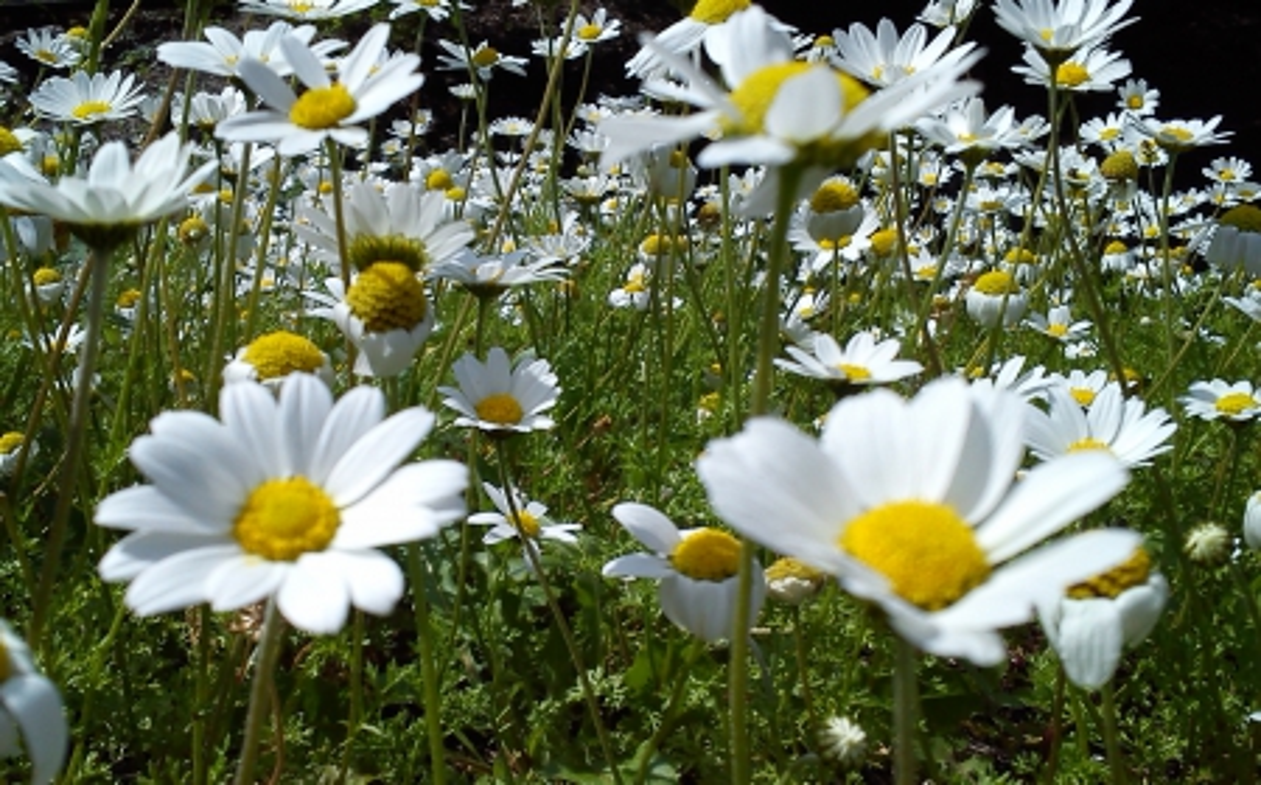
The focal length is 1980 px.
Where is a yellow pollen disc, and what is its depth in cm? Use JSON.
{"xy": [920, 550], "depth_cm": 16.5}
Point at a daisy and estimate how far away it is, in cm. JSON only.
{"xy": [923, 508], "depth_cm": 17.0}
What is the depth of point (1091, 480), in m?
0.162
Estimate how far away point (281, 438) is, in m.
0.190
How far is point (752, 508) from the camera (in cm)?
15.8
